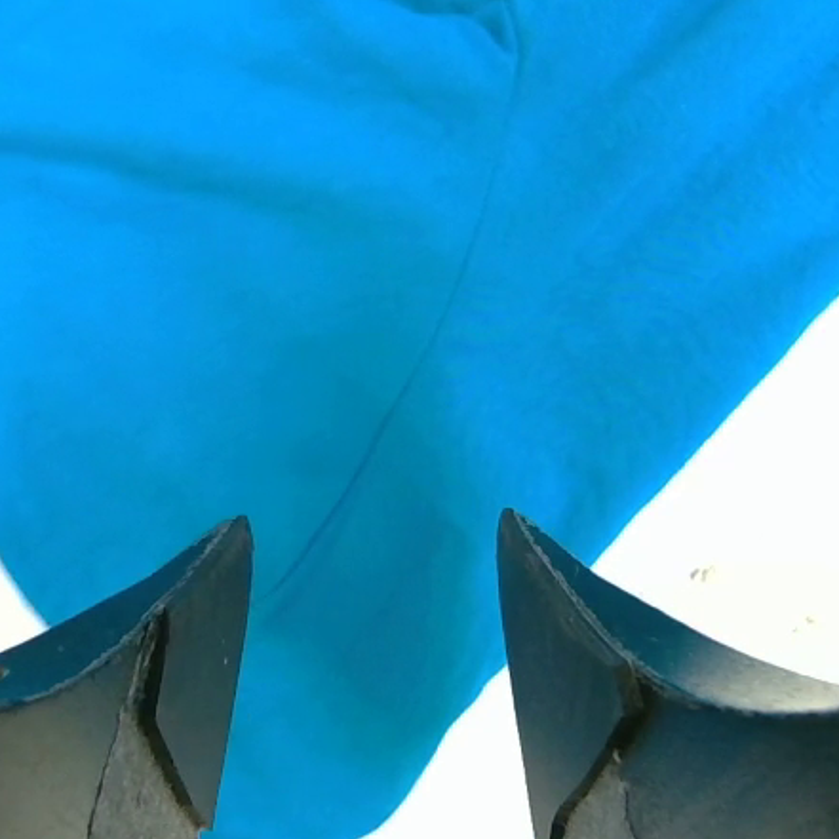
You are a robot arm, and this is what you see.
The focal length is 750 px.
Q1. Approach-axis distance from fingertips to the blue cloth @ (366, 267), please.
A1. 2.6in

